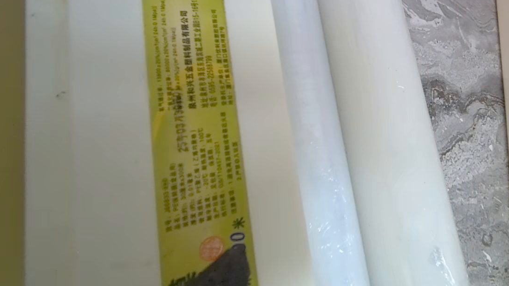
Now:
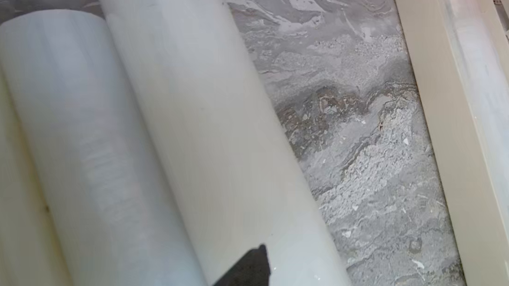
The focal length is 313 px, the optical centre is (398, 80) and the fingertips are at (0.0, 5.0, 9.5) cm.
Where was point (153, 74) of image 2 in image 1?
[348, 31]
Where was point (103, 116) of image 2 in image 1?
[312, 53]
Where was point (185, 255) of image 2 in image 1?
[348, 178]
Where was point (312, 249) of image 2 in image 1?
[442, 205]
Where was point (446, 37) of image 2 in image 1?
out of view
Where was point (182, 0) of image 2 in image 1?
out of view
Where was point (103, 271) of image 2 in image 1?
[305, 168]
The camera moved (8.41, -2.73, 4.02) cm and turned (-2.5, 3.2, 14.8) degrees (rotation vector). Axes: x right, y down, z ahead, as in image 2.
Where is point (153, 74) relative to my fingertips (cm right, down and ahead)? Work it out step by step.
In image 1: (348, 31)
Lens distortion: small
With the camera's turn undone = (348, 31) rotated by (2.5, -3.2, -14.8) degrees = (317, 33)
Parallax in x = 317 - 153 = 164 px
Pixels from centre = 317 - 398 = -81 px
Depth = (focal length * move right - pixels from centre * move ahead) / parallax = (313 * 8.41 - (-81) * 4.02) / 164 = (2632.33 - (-325.62)) / 164 = 2957.95 / 164 = 18.0 cm
Right of the camera = (x - centre x) * depth / focal length = (153 - 398) * 18.0 / 313 = -14.1 cm
Down from the camera = (y - centre y) * depth / focal length = (74 - 80) * 18.0 / 313 = -0.3 cm
Offset = (right, down, depth) - fingertips = (-14.1, -0.3, 18.0) - (0.0, 5.0, 9.5) = (-14.1, -5.3, 8.5) cm
Between the fingers? no
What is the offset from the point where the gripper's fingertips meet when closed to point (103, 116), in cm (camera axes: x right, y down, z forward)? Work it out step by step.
In image 1: (312, 53)
Lens distortion: small
With the camera's turn undone = (312, 53) rotated by (2.5, -3.2, -14.8) degrees = (287, 64)
Parallax in x = 287 - 103 = 184 px
Pixels from centre = 287 - 398 = -111 px
Depth = (focal length * move right - pixels from centre * move ahead) / parallax = (313 * 8.41 - (-111) * 4.02) / 184 = (2632.33 - (-446.22)) / 184 = 3078.55 / 184 = 16.7 cm
Right of the camera = (x - centre x) * depth / focal length = (103 - 398) * 16.7 / 313 = -15.7 cm
Down from the camera = (y - centre y) * depth / focal length = (116 - 80) * 16.7 / 313 = 1.9 cm
Offset = (right, down, depth) - fingertips = (-15.7, 1.9, 16.7) - (0.0, 5.0, 9.5) = (-15.7, -3.1, 7.2) cm
Between the fingers? no
